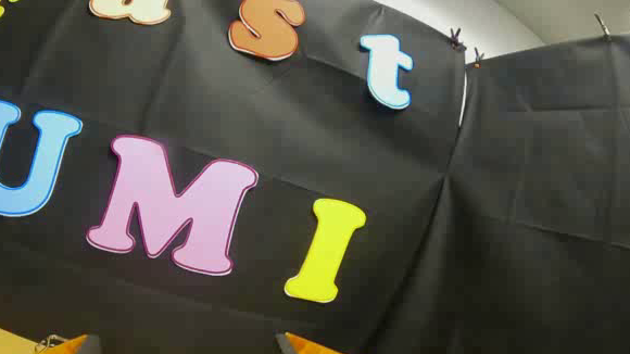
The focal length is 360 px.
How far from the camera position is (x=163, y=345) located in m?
0.706

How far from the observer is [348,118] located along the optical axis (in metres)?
0.936

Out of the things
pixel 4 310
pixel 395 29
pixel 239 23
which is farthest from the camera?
pixel 395 29

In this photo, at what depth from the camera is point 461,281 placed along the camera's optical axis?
909mm

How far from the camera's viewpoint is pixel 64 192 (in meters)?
0.654

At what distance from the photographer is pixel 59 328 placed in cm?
61.1

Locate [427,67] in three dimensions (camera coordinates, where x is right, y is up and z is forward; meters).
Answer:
(0.391, 0.396, 1.081)

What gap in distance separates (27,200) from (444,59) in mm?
1336

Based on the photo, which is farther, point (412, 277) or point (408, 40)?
point (408, 40)

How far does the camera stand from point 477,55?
1210mm

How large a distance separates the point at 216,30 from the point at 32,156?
0.592 m

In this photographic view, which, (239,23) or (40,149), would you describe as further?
(239,23)

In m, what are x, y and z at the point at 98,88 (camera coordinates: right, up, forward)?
(-0.493, 0.254, 0.705)

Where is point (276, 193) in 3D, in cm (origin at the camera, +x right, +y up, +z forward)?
(-9.0, -4.5, 83.8)

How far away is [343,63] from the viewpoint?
0.956 m

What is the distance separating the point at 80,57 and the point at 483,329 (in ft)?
4.322

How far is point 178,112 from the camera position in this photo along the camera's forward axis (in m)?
0.770

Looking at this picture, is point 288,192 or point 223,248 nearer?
point 223,248

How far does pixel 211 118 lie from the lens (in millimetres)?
797

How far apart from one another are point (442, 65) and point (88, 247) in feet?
4.004

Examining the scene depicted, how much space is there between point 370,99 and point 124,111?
0.647 metres

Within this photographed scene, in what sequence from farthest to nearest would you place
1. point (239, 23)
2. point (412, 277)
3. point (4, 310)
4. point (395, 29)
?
point (395, 29) → point (412, 277) → point (239, 23) → point (4, 310)

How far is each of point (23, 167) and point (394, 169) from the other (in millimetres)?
950
